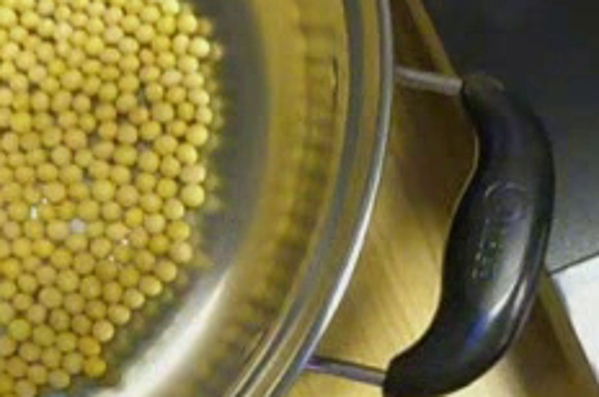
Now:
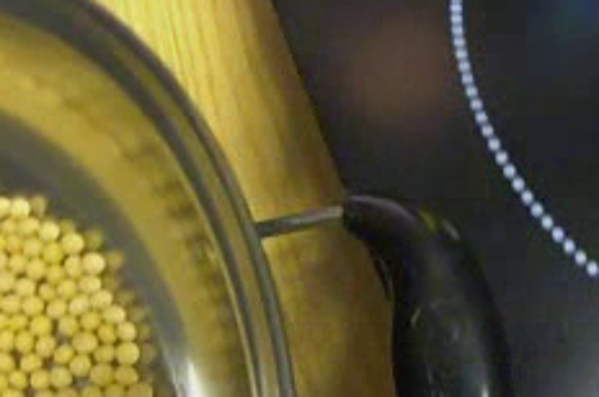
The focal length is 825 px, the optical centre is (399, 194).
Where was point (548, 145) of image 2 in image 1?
out of view
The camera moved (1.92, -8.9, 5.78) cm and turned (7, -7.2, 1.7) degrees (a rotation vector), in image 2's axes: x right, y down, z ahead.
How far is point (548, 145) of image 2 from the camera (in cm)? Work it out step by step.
Same point in image 1: out of view, so can't triangulate
Depth by eye: about 17.8 cm
